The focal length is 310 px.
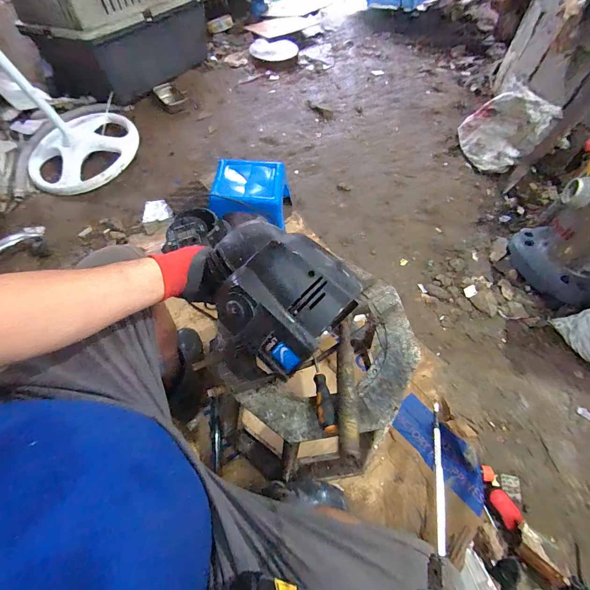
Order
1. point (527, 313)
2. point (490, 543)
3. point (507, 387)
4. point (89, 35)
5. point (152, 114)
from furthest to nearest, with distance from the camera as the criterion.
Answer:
point (152, 114) > point (89, 35) > point (527, 313) > point (507, 387) > point (490, 543)

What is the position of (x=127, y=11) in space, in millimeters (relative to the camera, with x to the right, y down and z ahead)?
(-712, -1206, 1322)

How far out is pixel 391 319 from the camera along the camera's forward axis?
2.114 ft

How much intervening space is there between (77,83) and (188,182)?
2.837ft

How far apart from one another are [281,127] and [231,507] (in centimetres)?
160.9

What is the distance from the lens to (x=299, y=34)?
2073mm

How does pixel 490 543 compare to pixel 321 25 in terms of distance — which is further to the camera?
pixel 321 25

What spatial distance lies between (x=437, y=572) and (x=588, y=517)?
0.884 m

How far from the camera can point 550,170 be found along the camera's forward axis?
4.574 ft

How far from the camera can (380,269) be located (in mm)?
1186

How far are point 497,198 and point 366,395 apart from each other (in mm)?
1315

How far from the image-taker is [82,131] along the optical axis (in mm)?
1331

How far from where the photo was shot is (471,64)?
1.944m

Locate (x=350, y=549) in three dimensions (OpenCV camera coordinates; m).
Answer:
(0.068, 0.312, 0.381)

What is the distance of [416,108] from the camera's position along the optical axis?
168.8 cm

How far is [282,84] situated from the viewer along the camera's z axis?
1.735 m

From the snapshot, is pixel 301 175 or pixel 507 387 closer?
pixel 507 387

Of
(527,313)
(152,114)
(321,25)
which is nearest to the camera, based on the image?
(527,313)

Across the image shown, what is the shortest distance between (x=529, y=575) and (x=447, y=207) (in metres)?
1.231

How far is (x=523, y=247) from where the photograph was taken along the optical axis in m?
1.206

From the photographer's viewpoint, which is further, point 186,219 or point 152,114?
point 152,114

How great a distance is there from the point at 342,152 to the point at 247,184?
625 mm

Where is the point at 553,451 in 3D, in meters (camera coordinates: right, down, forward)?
(0.689, 0.417, 0.827)
